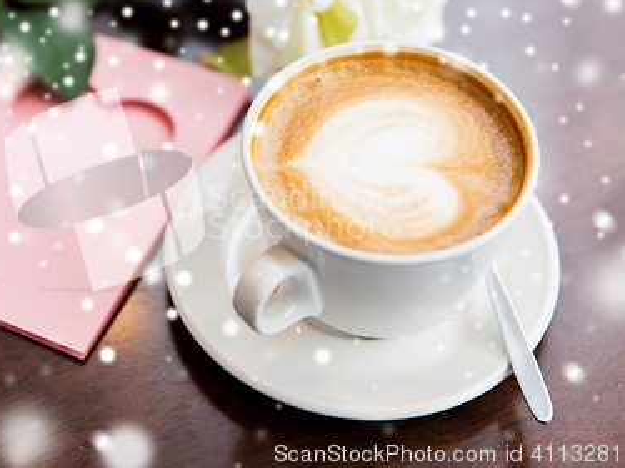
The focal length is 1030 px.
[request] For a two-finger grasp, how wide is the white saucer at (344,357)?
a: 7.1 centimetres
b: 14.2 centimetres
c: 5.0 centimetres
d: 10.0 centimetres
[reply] b
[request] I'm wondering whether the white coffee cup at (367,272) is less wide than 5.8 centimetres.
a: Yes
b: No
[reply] b
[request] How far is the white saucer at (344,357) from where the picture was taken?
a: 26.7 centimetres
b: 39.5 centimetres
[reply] b
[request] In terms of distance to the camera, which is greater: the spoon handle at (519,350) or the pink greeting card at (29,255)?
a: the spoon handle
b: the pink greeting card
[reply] b
